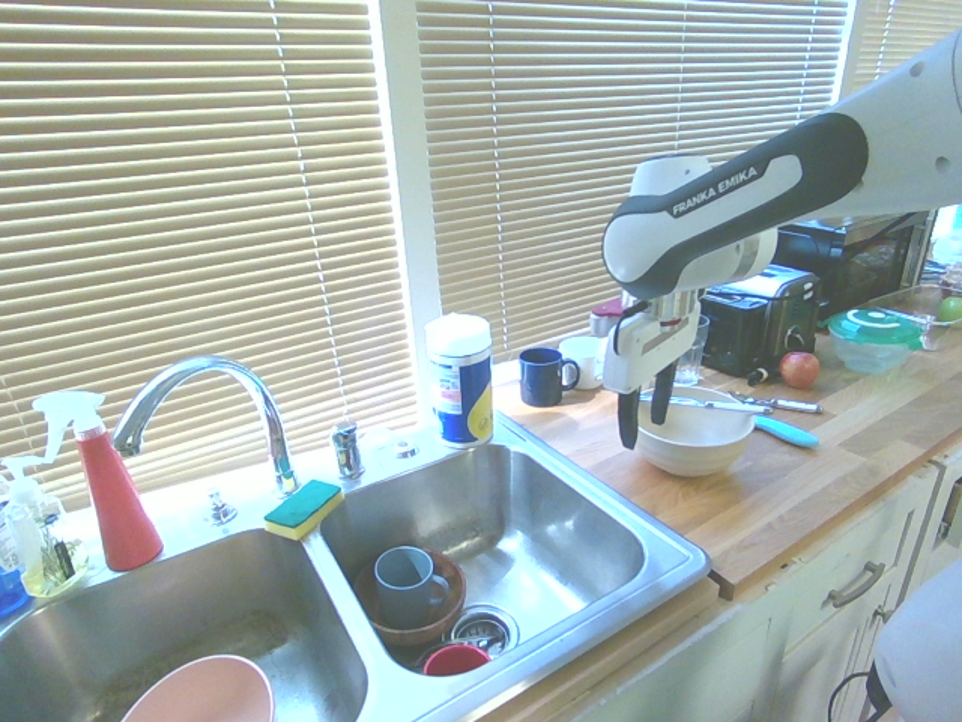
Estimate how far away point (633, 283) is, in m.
0.56
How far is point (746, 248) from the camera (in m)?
0.57
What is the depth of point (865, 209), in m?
0.42
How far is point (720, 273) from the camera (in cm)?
57.6
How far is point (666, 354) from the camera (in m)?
0.74
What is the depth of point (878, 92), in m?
0.39
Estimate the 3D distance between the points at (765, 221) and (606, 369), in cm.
26.8
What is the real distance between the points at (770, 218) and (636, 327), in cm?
23.4
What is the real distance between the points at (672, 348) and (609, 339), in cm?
12.6
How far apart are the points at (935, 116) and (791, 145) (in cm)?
8.1
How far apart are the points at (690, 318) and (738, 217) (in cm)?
32.9
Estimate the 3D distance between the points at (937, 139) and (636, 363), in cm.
35.5
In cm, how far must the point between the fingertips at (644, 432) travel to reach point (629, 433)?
5.5
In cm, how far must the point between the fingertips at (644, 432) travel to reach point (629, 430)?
5.7
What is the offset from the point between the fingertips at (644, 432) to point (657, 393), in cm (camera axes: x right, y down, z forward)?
2.2, -5.1, 1.5
